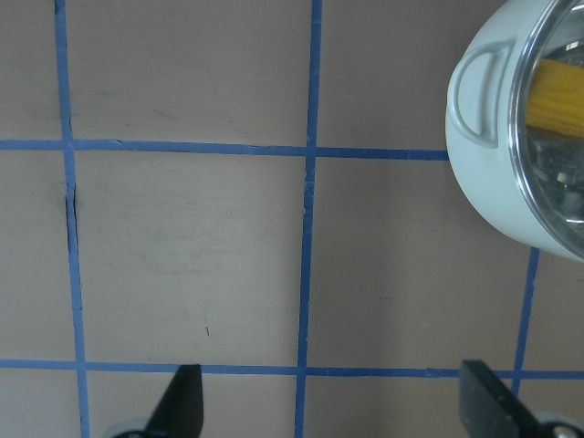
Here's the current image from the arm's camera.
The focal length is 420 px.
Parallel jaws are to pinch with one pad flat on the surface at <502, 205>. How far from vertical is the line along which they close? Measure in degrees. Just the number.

84

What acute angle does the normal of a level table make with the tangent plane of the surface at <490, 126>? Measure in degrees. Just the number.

20

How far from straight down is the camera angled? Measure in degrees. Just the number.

11

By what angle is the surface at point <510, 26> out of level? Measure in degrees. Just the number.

78

